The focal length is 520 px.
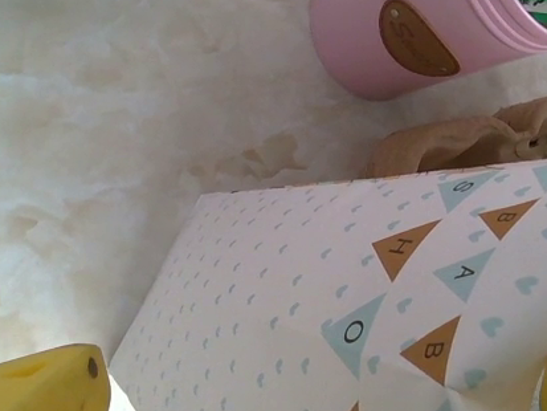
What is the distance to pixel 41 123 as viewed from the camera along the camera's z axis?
283mm

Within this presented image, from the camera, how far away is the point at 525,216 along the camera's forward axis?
10.5 centimetres

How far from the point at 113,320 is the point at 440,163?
21.9 centimetres

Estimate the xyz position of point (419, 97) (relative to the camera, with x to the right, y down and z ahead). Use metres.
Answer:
(0.113, -0.084, 0.394)

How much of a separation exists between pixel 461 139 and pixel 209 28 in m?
0.169

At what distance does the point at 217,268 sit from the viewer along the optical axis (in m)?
0.222

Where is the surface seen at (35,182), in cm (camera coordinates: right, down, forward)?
(-12.3, -1.2, 28.1)

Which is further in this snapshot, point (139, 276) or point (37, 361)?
point (139, 276)

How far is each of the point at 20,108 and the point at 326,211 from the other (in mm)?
187

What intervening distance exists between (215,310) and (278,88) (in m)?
0.186

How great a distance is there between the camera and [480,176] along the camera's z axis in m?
0.129

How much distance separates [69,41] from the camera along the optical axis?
289 mm

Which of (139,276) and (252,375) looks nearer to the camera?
(252,375)

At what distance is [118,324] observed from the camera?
29.8 cm

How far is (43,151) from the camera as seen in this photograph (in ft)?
0.929

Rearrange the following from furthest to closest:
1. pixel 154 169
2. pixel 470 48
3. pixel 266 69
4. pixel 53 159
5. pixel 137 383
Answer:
pixel 266 69
pixel 154 169
pixel 53 159
pixel 470 48
pixel 137 383

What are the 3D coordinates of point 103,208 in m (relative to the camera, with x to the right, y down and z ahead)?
(-0.092, 0.001, 0.296)

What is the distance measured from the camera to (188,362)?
0.653 ft

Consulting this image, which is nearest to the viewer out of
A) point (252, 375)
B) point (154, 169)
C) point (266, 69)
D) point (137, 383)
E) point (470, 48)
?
point (252, 375)

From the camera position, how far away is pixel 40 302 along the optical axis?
0.282 m

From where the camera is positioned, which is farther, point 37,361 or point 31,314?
point 31,314

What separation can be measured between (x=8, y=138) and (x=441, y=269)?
0.242 m

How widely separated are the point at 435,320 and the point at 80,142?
9.38 inches
